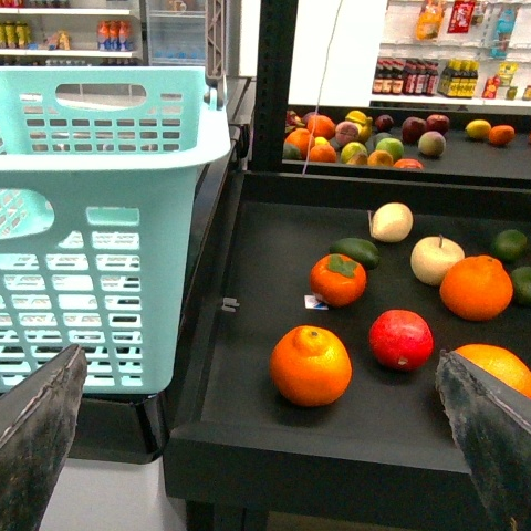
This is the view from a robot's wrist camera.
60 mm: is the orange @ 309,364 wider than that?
Yes
